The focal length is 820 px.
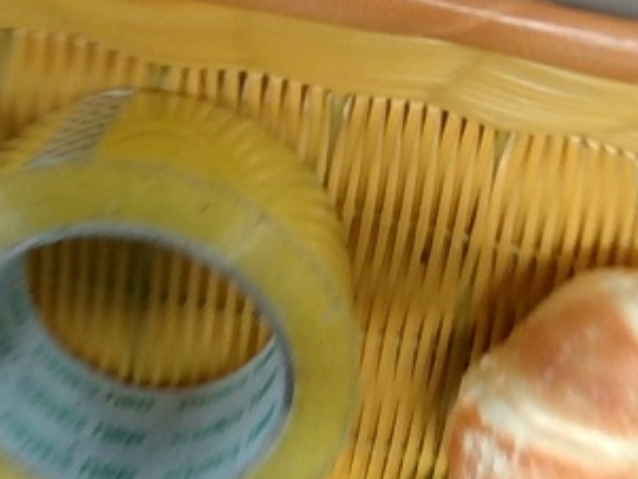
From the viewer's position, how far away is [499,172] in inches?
8.54

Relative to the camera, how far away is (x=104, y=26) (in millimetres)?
172

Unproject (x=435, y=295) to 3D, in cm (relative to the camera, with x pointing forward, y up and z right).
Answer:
(23.4, -1.6, 3.3)

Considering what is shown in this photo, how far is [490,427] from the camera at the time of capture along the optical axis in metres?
0.210

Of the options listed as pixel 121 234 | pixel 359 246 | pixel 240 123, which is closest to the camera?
pixel 121 234

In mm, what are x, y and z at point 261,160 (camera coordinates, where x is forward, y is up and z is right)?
(194, 19, -14)

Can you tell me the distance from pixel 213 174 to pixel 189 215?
0.010 metres

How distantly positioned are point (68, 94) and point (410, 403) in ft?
0.439

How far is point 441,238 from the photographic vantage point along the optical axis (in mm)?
225

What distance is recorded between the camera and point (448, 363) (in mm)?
245

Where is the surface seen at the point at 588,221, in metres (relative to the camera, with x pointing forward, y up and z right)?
(0.221, 0.005, 0.072)

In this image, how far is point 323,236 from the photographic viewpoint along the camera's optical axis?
193mm

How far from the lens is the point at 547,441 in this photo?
203 mm

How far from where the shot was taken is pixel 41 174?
16.7 centimetres

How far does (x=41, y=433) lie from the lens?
21.8cm

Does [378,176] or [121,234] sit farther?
[378,176]

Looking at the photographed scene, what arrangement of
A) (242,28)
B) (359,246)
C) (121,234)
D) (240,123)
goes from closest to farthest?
(242,28)
(121,234)
(240,123)
(359,246)

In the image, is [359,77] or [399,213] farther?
[399,213]

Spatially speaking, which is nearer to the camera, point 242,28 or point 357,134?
point 242,28

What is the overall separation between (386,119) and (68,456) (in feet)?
0.401

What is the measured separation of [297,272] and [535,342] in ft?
0.225

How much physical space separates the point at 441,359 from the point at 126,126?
0.384 ft

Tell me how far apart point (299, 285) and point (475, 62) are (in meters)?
0.061
